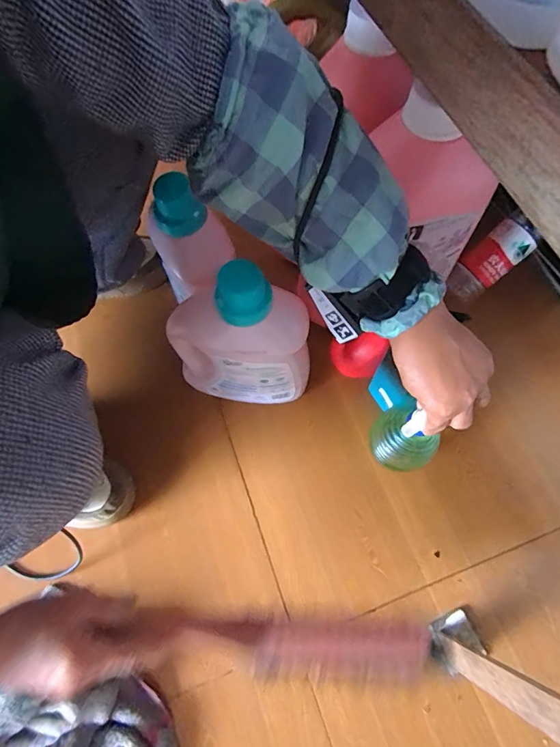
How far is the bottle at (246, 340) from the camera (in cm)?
52.2
